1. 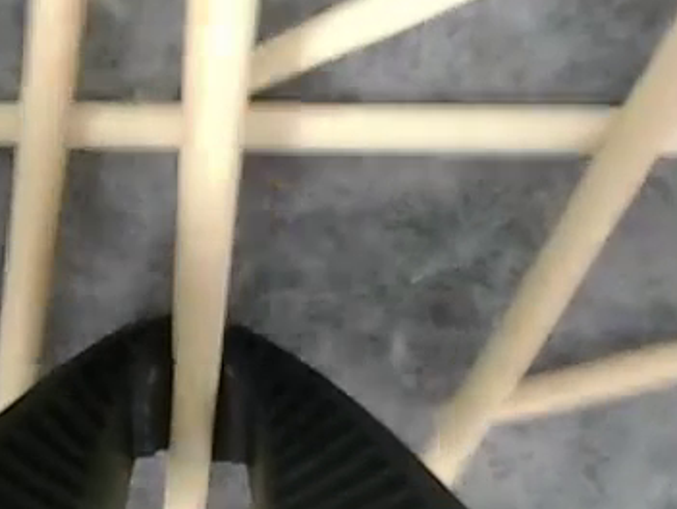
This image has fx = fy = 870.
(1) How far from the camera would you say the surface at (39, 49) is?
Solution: 100 mm
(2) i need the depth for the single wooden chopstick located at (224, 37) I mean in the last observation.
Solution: 96 mm
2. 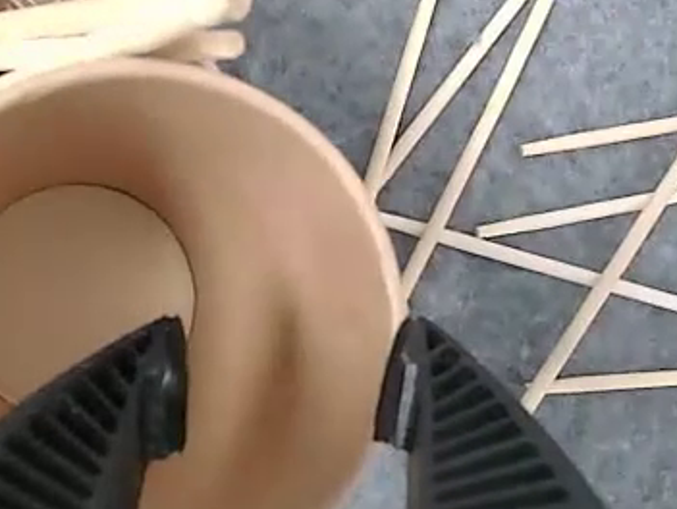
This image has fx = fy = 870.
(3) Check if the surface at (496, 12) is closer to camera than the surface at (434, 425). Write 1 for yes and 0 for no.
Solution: 0
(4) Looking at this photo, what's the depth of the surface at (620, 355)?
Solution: 324 mm
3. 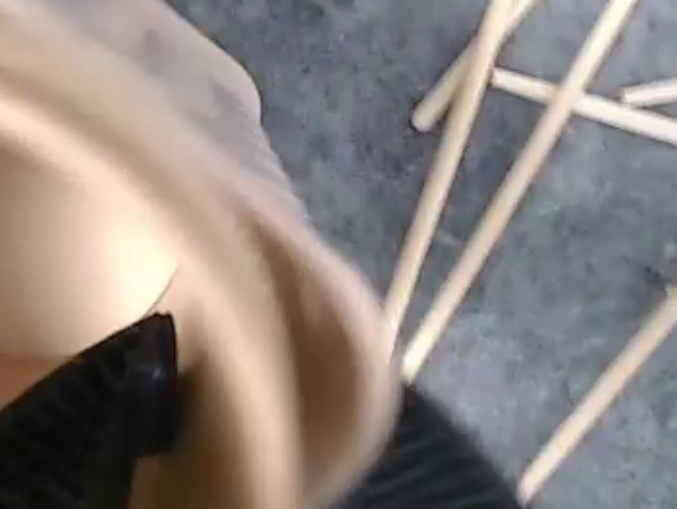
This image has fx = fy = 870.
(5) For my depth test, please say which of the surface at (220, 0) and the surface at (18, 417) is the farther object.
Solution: The surface at (220, 0)
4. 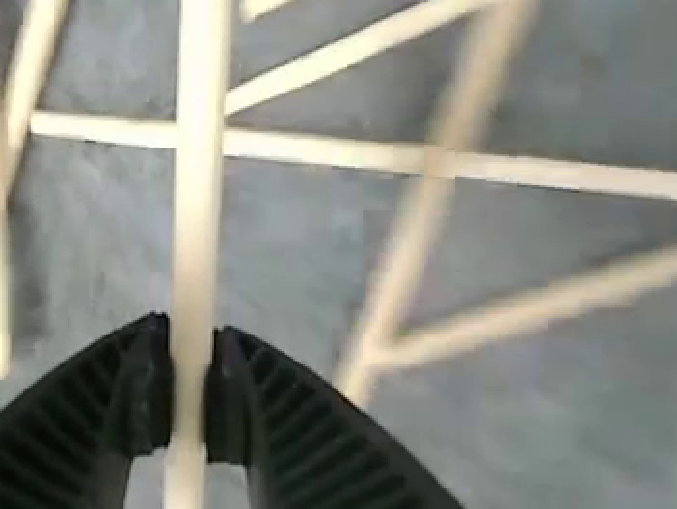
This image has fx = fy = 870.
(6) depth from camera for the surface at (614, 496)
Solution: 231 mm
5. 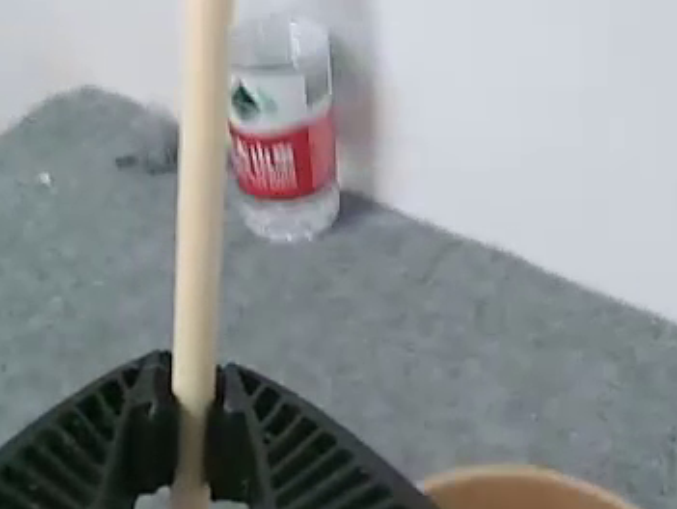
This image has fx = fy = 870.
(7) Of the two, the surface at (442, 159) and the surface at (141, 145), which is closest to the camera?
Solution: The surface at (442, 159)
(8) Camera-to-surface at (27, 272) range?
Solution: 591 mm
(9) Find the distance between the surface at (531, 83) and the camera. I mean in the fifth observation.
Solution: 489 mm
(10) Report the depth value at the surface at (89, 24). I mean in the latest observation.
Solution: 732 mm
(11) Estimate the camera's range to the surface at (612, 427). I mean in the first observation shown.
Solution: 135 mm
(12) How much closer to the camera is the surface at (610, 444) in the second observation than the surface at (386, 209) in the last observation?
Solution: 282 mm
